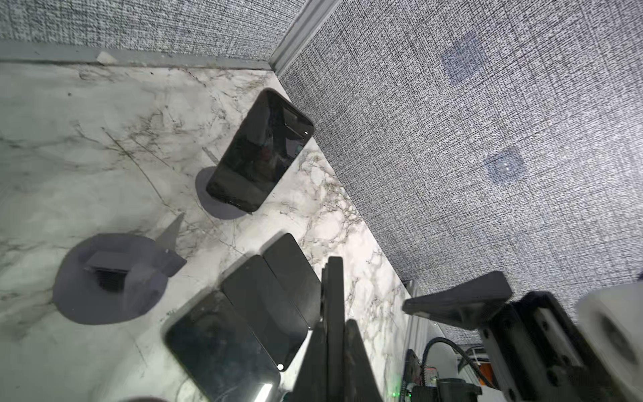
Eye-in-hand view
[request] How far into the scene is the surface at <278, 154>, counting from the camera?
(A) 27.1 cm
(B) 44.4 cm
[reply] A
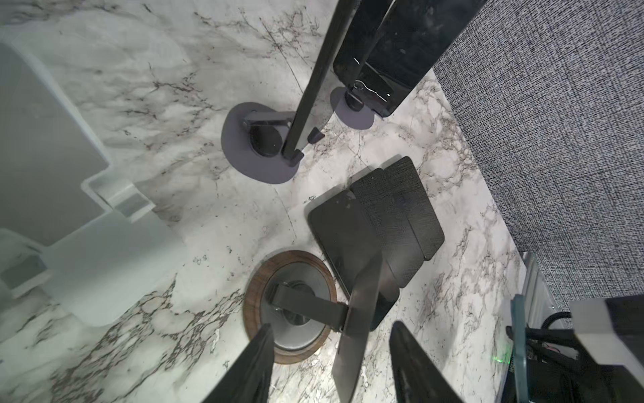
[request] How far into the scene is the surface at <209, 186>, counting from the camera?
(A) 6.2 cm
(B) 11.1 cm
(C) 19.9 cm
(D) 3.4 cm
[reply] C
